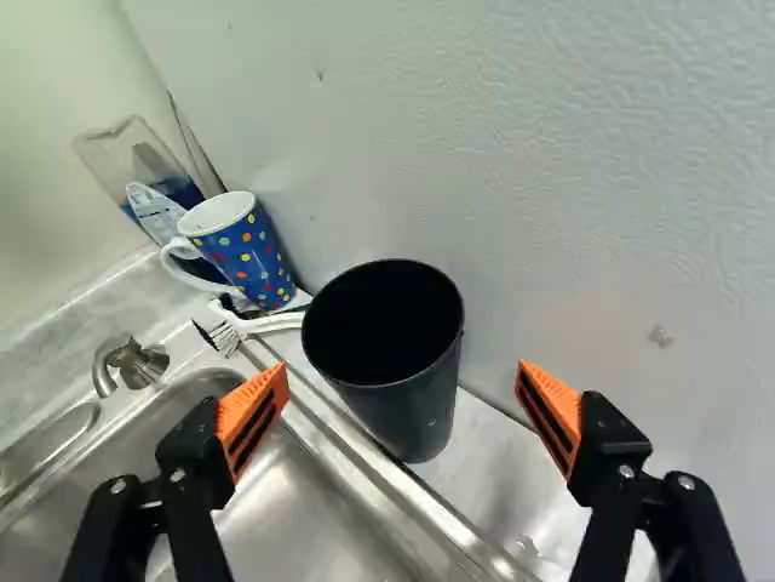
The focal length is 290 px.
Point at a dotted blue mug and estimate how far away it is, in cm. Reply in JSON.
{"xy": [227, 230], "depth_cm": 31.1}
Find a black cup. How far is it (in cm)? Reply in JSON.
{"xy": [383, 326], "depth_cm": 21.5}
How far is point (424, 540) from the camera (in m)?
0.222
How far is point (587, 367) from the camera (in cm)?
17.3
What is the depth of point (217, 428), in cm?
12.0
